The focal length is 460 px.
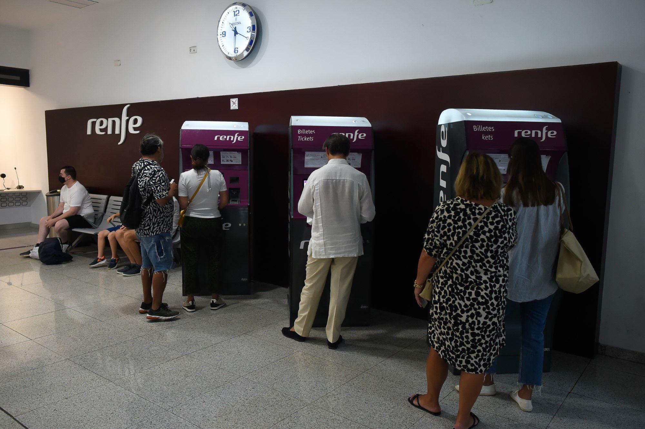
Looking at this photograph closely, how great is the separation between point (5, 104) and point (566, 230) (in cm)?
1001

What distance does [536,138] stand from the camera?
2.91 m

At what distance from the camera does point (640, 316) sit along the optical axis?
10.5ft

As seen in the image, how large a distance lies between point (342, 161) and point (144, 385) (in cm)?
191

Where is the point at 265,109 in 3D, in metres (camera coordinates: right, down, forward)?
(-0.61, -1.13, 4.96)

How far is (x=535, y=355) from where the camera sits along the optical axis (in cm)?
259

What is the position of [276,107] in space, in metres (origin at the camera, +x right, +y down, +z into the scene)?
(-0.48, -1.12, 4.87)

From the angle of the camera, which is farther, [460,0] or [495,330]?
[460,0]

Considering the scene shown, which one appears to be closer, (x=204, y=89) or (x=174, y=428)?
(x=174, y=428)

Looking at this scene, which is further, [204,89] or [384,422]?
[204,89]

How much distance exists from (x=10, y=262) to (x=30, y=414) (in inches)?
167

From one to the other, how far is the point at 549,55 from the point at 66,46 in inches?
288

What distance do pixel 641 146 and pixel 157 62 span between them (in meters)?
5.60

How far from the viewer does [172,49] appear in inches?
236

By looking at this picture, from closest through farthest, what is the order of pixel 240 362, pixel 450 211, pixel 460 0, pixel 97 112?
pixel 450 211 → pixel 240 362 → pixel 460 0 → pixel 97 112

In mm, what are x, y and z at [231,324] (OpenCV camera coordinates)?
(-756, 918, 3869)

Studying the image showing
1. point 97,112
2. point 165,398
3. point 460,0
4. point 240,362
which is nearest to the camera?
point 165,398

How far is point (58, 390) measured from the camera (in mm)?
2730

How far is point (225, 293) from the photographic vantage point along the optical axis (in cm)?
459

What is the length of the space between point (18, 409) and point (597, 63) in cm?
410

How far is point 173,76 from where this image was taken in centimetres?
604

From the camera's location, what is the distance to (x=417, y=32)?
3.98 metres

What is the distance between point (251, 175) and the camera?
4570 millimetres
